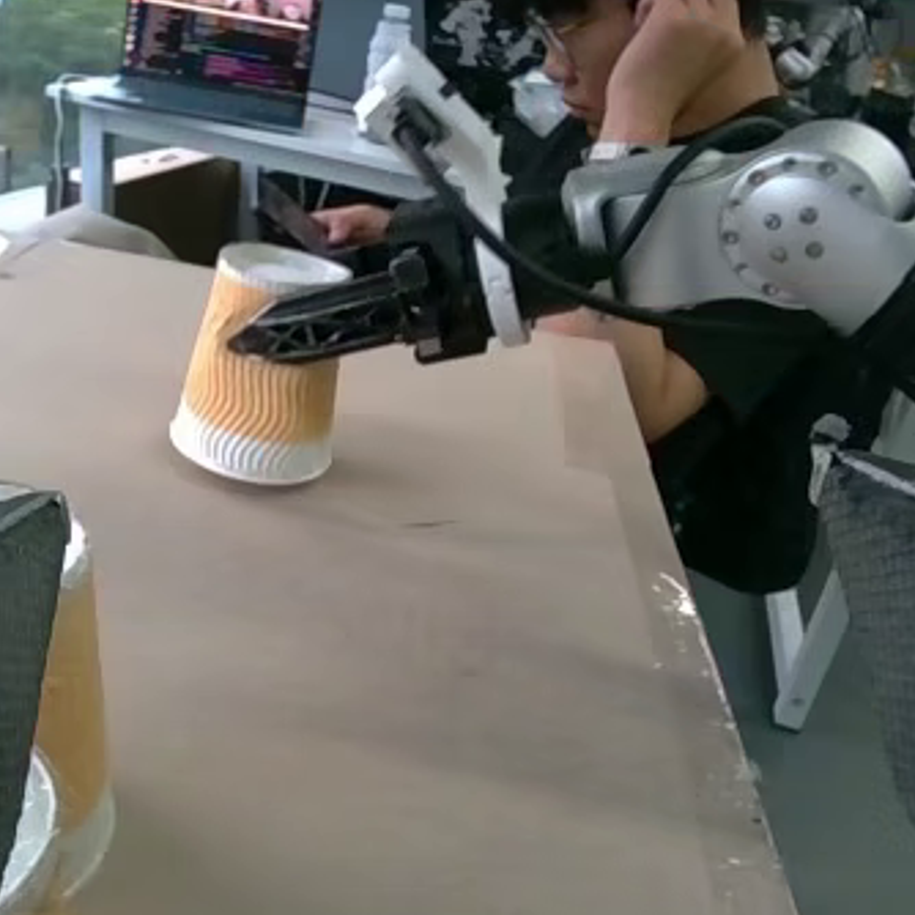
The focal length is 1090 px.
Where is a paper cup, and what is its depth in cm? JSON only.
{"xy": [256, 417], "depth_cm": 43.3}
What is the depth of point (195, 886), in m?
0.263
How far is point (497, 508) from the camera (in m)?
0.472
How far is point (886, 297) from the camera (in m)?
0.343
